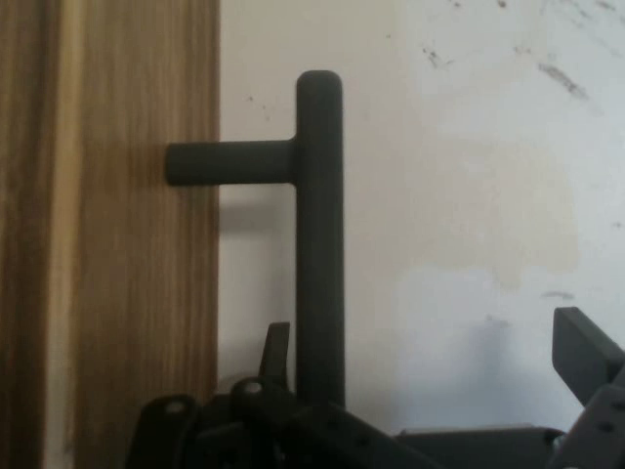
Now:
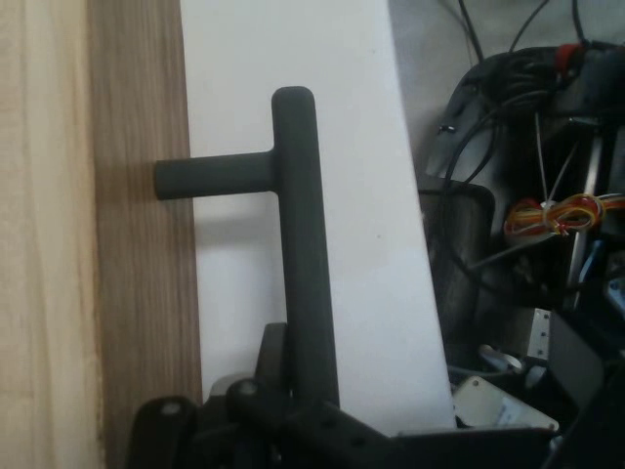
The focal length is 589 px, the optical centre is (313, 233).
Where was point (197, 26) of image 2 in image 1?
out of view
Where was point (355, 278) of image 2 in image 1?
out of view
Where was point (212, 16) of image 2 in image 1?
out of view
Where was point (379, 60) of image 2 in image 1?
out of view
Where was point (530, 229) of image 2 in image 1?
out of view
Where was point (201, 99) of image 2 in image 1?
out of view
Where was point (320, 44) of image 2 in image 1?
out of view
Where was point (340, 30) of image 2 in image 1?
out of view
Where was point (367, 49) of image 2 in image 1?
out of view
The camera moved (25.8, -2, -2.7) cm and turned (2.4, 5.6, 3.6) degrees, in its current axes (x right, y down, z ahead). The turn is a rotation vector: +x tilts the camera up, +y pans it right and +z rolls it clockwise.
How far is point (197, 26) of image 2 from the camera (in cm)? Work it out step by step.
In image 1: out of view, so can't triangulate
Depth ≈ 28.3 cm
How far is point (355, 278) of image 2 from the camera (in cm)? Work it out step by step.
In image 1: out of view, so can't triangulate
Depth ≈ 26.3 cm
